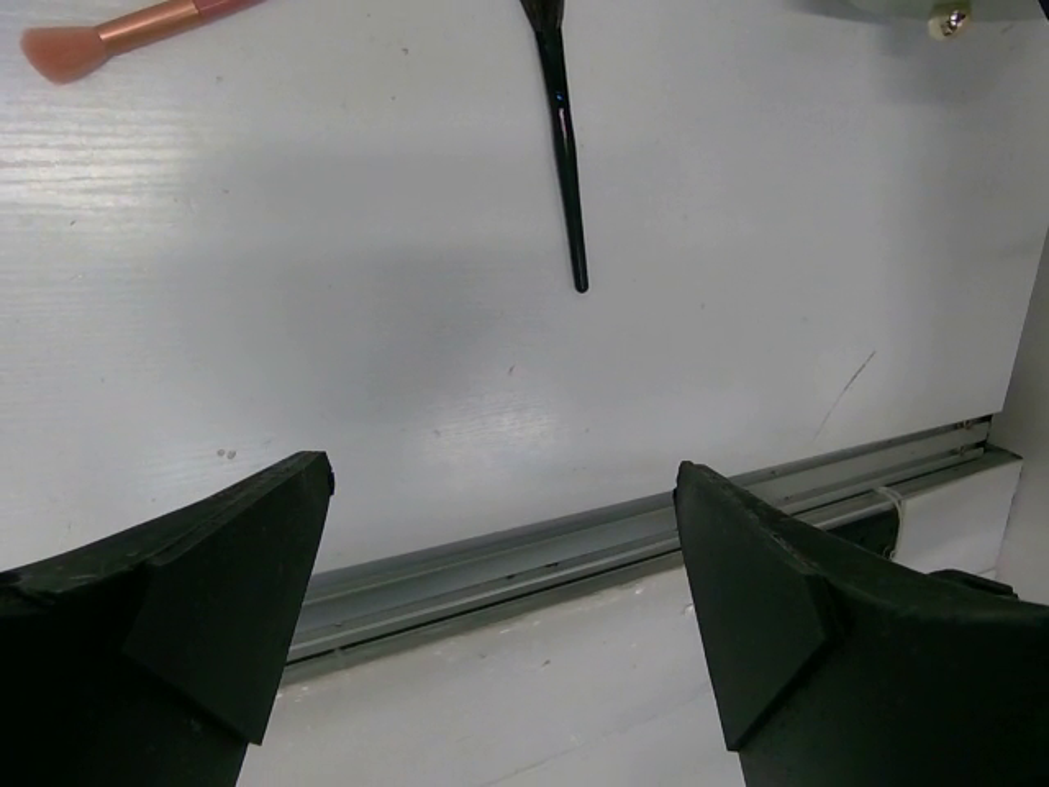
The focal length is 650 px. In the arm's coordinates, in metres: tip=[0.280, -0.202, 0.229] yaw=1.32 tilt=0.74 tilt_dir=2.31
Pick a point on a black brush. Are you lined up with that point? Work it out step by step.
Black brush: at (548, 33)
Where the gripper would land, going straight down: (328, 326)
Gap right in the picture: about 0.121 m
Gap up in the picture: about 0.148 m
Picture right, in the arm's axes = (cos(yaw), sin(yaw)) = (cos(1.32), sin(1.32)) = (0.248, 0.969)
Picture up, in the arm's axes = (-sin(yaw), cos(yaw)) = (-0.969, 0.248)
Move = gap right * picture right + gap up * picture up = 0.121 * (0.248, 0.969) + 0.148 * (-0.969, 0.248) = (-0.113, 0.154) m
Target = tip + move = (0.280, -0.202) + (-0.113, 0.154) = (0.167, -0.048) m
Distance to move = sqrt((-0.113)^2 + 0.154^2) = 0.191 m
Lined up (within 0.02 m)? 0.191 >= 0.02, so no
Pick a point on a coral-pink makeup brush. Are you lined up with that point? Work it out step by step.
Coral-pink makeup brush: at (63, 53)
Where the gripper would land, going straight down: (328, 326)
Gap right in the picture: about -0.096 m
Gap up in the picture: about 0.119 m
Picture right, in the arm's axes = (cos(yaw), sin(yaw)) = (cos(1.32), sin(1.32)) = (0.248, 0.969)
Picture up, in the arm's axes = (-sin(yaw), cos(yaw)) = (-0.969, 0.248)
Move = gap right * picture right + gap up * picture up = -0.096 * (0.248, 0.969) + 0.119 * (-0.969, 0.248) = (-0.139, -0.064) m
Target = tip + move = (0.280, -0.202) + (-0.139, -0.064) = (0.141, -0.266) m
Distance to move = sqrt((-0.139)^2 + (-0.064)^2) = 0.153 m
Lined up (within 0.02 m)? 0.153 >= 0.02, so no
